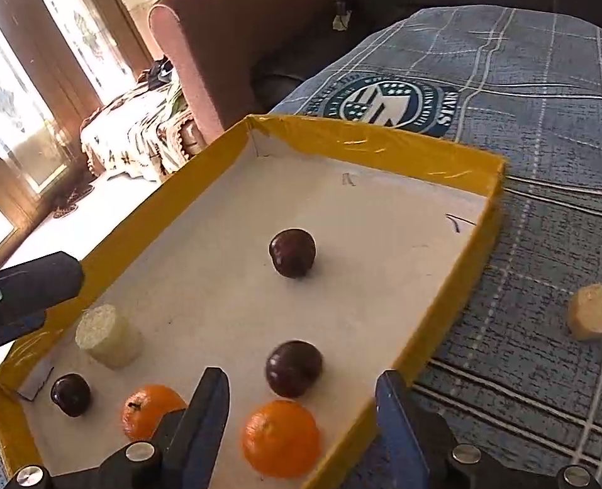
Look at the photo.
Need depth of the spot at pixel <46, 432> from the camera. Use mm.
205
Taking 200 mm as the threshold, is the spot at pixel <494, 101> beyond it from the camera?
yes
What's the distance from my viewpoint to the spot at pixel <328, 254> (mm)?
247
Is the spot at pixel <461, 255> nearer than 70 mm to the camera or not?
no
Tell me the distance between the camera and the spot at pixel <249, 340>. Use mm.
218
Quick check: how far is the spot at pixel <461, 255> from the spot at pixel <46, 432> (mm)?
286
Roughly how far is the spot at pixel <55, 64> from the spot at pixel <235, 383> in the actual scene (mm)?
3196
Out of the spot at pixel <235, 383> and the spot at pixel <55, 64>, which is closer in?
spot at pixel <235, 383>
